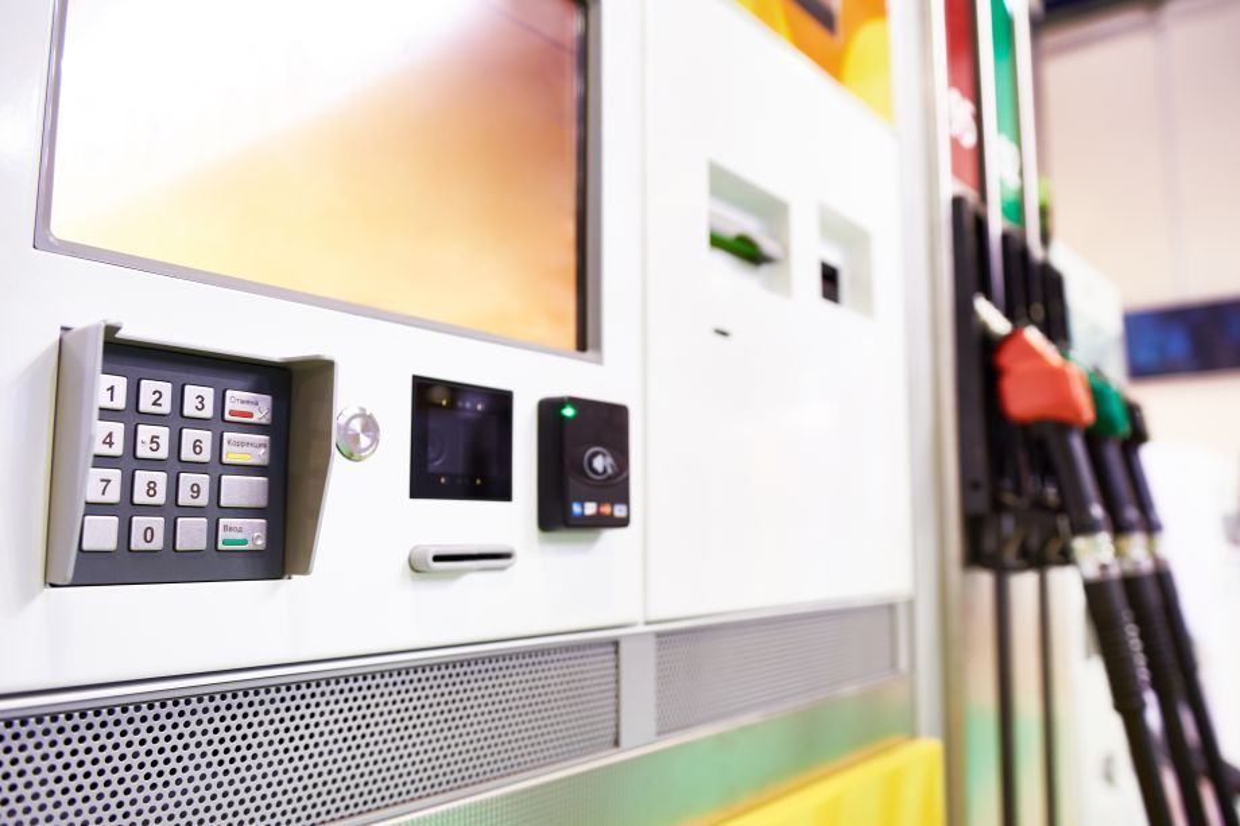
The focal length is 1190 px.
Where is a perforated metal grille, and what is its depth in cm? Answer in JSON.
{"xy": [770, 662], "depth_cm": 95.6}
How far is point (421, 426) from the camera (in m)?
0.698
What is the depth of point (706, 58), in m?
0.916
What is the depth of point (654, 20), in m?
0.869
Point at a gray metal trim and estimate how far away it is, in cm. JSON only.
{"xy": [72, 445], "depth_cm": 55.8}
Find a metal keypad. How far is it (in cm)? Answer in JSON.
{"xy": [186, 470], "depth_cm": 59.4}
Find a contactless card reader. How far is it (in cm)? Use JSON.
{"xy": [582, 464], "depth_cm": 75.8}
